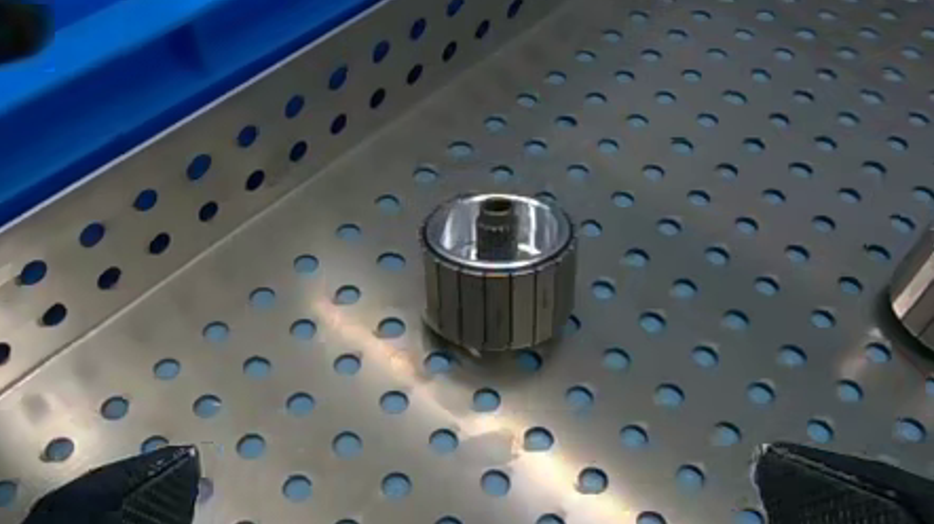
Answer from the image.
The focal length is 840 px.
To fit around the metal roller seen at (499, 250), the fingers should spread 3.6 centimeters.
The metal roller seen at (499, 250) sits 20.5 centimeters from the camera.
